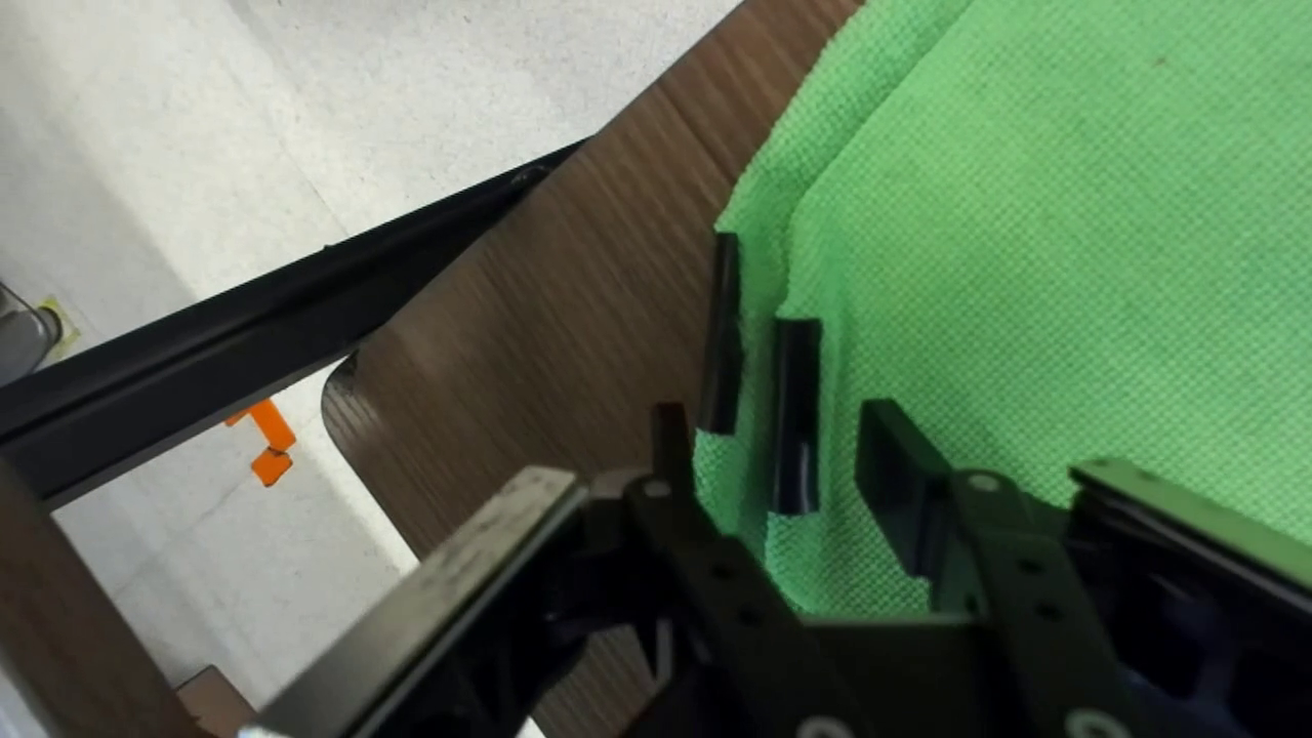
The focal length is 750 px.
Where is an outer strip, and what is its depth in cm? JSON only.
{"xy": [722, 337], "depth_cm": 17.9}
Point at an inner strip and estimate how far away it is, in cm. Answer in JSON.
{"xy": [797, 421], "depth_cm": 17.5}
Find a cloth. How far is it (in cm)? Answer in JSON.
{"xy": [1046, 256], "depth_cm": 16.3}
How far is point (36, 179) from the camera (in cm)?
112.8
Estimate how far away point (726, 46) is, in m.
0.177
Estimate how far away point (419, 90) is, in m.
0.922
